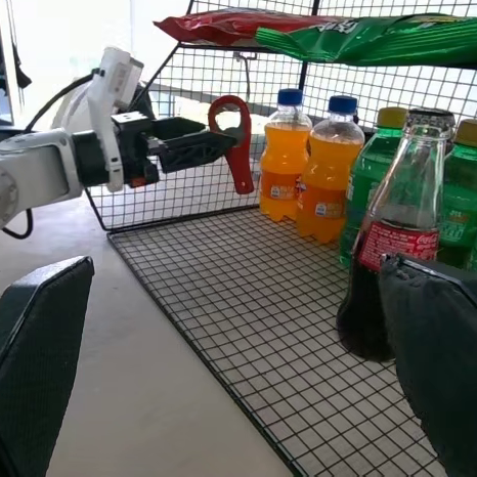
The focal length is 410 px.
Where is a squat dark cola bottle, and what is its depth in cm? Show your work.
Pixel: (400, 221)
Endpoints: (364, 219), (436, 246)
Span in pixels = √((436 - 364)² + (246 - 219)²) = 77 px
True span ≈ 4.9 cm
Distance = focal length × true span / span in pixels = 410 × 4.9 / 77 = 26.1 cm
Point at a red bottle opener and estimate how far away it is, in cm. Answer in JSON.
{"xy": [236, 157], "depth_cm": 38.4}
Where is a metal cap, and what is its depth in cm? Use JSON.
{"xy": [476, 133], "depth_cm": 31.9}
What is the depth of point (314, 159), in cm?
44.0
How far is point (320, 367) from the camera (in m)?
0.294
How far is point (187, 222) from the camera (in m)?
0.503
